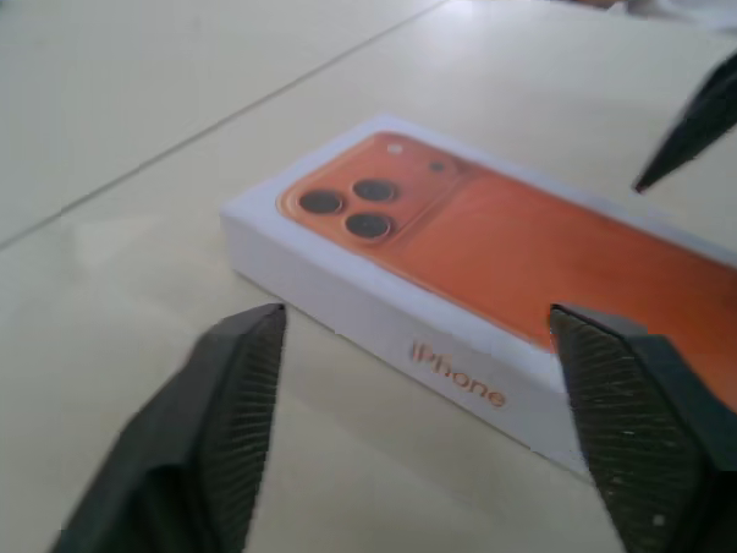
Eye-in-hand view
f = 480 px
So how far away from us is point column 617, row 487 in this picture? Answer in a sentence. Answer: From the lens, point column 617, row 487 is about 7.3 cm away.
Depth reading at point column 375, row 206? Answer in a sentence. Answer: The z-distance from the camera to point column 375, row 206 is 16.7 cm.
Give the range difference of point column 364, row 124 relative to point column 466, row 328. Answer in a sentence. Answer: How much farther point column 364, row 124 is than point column 466, row 328 from the camera: 8.1 cm.
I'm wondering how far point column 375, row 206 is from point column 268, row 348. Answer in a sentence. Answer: The distance separating point column 268, row 348 and point column 375, row 206 is roughly 8.7 cm.
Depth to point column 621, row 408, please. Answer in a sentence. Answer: Point column 621, row 408 has a depth from the camera of 7.4 cm.
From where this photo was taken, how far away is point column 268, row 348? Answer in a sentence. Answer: From where the picture was taken, point column 268, row 348 is about 9.1 cm away.
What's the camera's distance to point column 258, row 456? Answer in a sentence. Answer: The depth at point column 258, row 456 is 7.9 cm.
